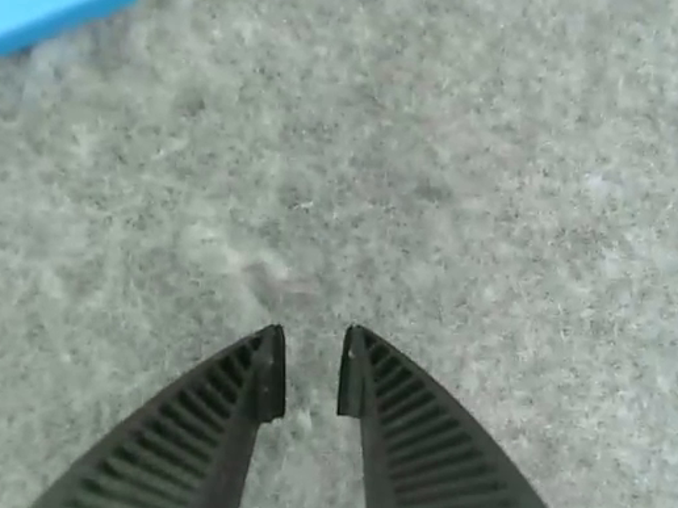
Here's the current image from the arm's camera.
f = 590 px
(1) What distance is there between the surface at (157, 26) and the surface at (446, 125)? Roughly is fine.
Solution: 0.08 m.
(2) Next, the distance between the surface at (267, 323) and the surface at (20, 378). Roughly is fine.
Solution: 0.06 m.
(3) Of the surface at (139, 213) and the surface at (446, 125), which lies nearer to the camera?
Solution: The surface at (139, 213).
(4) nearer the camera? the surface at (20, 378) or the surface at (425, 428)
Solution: The surface at (425, 428).
